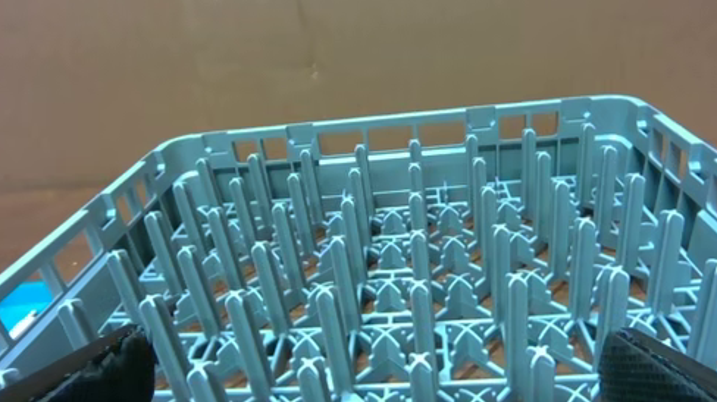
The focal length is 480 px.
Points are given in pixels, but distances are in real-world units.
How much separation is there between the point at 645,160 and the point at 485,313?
0.696 ft

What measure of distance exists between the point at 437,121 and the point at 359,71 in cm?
14.5

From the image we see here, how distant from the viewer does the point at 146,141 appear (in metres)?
0.67

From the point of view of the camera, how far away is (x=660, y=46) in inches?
20.15

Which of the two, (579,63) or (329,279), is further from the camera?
(579,63)

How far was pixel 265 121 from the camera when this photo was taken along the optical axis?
0.62 m

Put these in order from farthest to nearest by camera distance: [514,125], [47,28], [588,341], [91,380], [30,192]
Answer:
[30,192]
[47,28]
[514,125]
[588,341]
[91,380]

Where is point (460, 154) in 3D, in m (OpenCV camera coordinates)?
(0.107, -0.049, 0.491)

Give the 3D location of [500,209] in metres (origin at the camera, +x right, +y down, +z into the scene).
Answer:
(0.135, 0.007, 0.450)

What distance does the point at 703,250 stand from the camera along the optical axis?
0.33m

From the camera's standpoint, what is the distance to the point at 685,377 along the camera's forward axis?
0.231 feet

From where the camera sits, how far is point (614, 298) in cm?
26.5

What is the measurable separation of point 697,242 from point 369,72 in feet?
1.25

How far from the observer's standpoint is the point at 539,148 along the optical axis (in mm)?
480

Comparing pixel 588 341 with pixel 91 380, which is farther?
pixel 588 341

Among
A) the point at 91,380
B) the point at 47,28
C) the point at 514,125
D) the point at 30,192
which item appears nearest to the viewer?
the point at 91,380

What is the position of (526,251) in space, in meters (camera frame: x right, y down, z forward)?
(0.146, 0.044, 0.410)

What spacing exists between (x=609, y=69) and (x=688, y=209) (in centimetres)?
24.2

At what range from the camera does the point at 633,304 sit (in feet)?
1.15

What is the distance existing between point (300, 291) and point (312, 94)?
285mm

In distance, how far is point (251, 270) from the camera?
46.2 centimetres

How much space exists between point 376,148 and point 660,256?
350 mm

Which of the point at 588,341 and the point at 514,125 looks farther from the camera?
the point at 514,125
